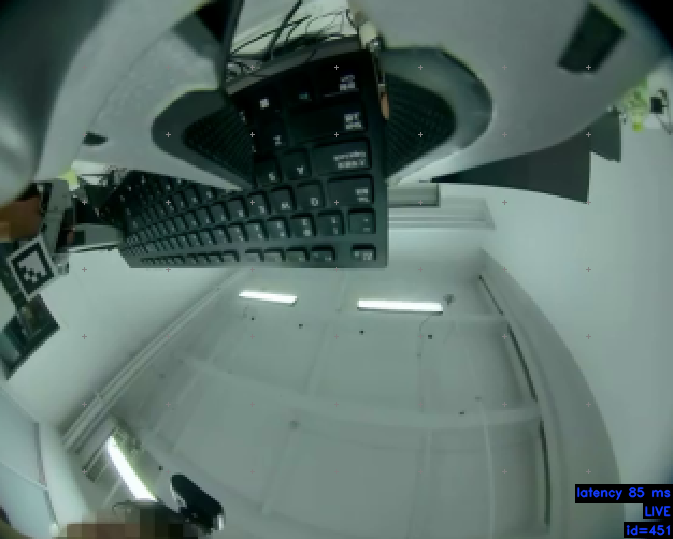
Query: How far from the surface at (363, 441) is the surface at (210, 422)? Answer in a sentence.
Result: The distance separating the surface at (210, 422) and the surface at (363, 441) is roughly 1.96 metres.
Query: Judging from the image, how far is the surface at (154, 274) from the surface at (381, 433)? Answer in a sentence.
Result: The 3D distance between the surface at (154, 274) and the surface at (381, 433) comes to 4.01 metres.
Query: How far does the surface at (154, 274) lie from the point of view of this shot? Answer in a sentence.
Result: From where the picture was taken, the surface at (154, 274) is about 2.24 metres away.
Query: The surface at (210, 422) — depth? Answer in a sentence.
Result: The depth of the surface at (210, 422) is 1.65 metres.
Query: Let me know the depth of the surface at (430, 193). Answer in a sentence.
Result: Relative to the camera, the surface at (430, 193) sits at a depth of 3.29 metres.
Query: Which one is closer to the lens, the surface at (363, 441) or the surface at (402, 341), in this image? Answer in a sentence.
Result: Between the surface at (363, 441) and the surface at (402, 341), the one that comes first in depth is the surface at (363, 441).
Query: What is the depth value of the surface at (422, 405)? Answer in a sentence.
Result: Along the camera's viewing axis, the surface at (422, 405) is 1.80 metres out.
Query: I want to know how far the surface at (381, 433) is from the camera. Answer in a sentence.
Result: The surface at (381, 433) sits 1.60 metres from the camera.
